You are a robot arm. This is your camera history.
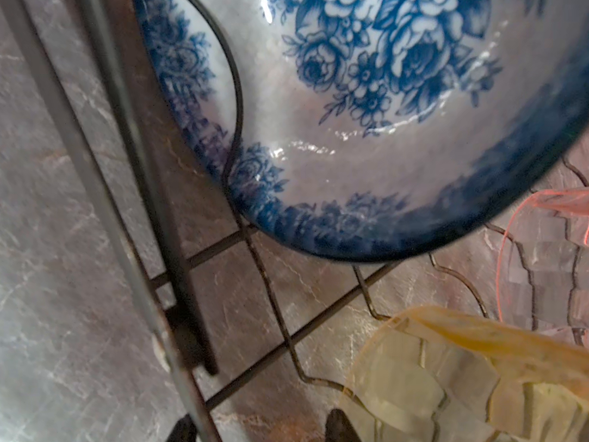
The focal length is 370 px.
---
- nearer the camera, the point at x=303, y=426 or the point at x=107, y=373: point at x=107, y=373
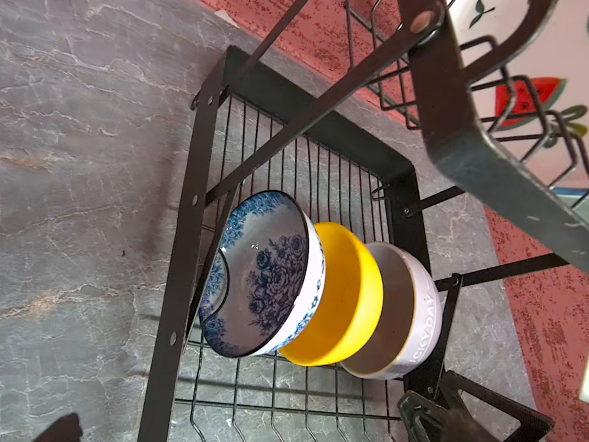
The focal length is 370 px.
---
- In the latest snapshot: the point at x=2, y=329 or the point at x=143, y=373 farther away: point at x=143, y=373
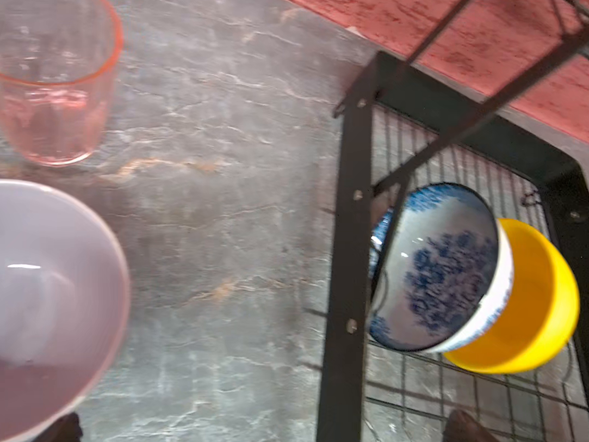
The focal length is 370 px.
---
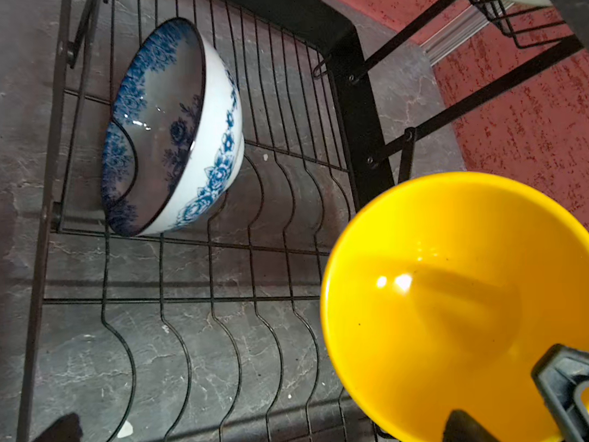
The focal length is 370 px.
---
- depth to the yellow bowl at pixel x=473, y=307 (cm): 19.0
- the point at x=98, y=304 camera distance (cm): 21.8
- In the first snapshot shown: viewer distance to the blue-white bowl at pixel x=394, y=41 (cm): 9.0
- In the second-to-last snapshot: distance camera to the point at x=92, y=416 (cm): 20.3
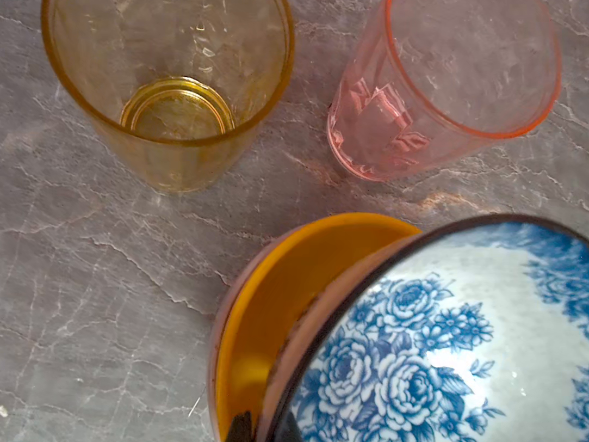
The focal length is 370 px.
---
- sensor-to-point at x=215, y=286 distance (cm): 19.5
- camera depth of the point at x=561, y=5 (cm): 32.1
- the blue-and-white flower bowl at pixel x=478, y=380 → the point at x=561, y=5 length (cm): 32.4
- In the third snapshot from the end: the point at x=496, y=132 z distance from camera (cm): 42.0
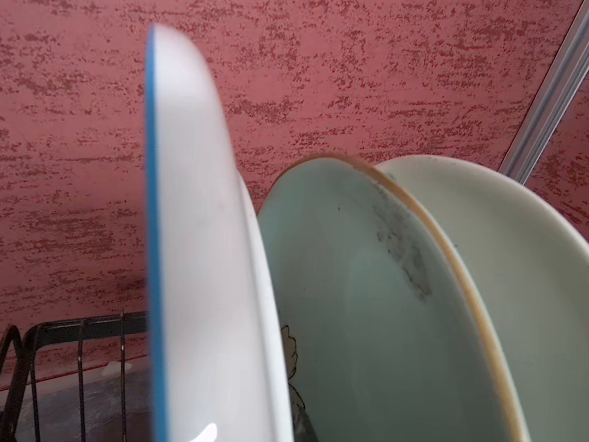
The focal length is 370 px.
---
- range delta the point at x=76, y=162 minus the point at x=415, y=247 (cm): 21.5
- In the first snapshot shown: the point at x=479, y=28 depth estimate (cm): 7.6
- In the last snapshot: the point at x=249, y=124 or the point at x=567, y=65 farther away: point at x=567, y=65
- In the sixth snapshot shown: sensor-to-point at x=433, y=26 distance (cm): 41.9
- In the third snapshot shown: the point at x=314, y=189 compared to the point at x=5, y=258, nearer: point at x=5, y=258
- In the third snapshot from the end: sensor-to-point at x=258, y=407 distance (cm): 26.6
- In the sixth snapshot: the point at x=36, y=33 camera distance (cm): 25.7
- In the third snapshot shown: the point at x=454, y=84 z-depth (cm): 55.6
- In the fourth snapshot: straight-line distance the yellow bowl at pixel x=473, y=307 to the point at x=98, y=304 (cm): 21.2
